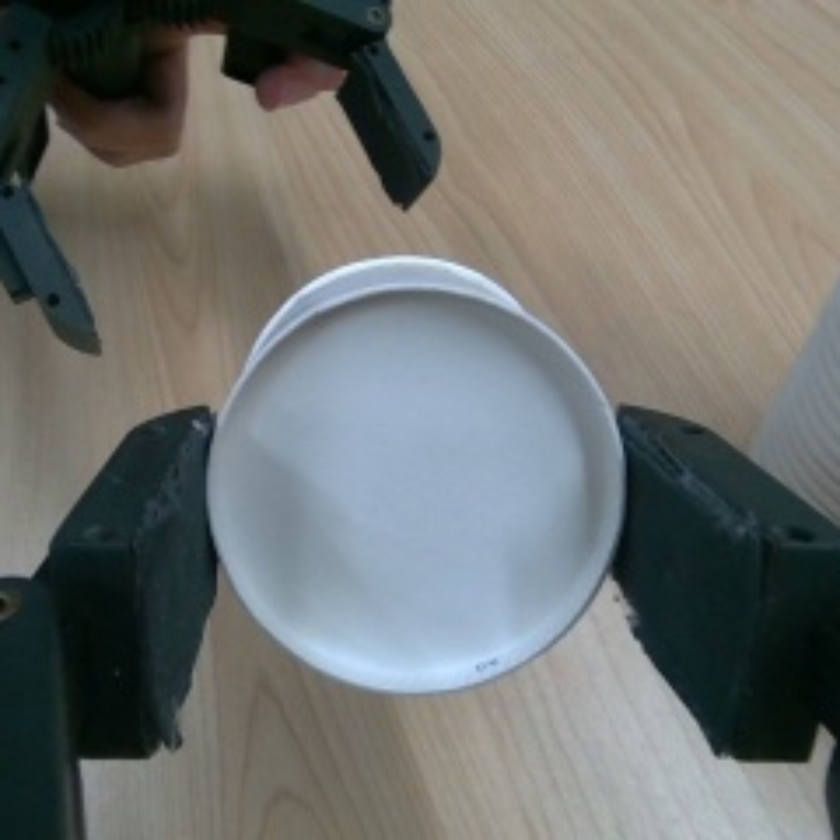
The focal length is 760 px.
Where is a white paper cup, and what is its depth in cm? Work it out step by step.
Pixel: (414, 467)
Opposite edges: (256, 350), (572, 621)
Size in the image = sqrt((572 - 256)**2 + (621 - 350)**2) = 416 px
Physical size ~ 4.9 cm
Depth = focal length * physical size / size in the image = 760 * 4.9 / 416 = 9.0 cm
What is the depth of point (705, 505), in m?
0.076
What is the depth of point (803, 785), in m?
0.179
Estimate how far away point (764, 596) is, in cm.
6.7
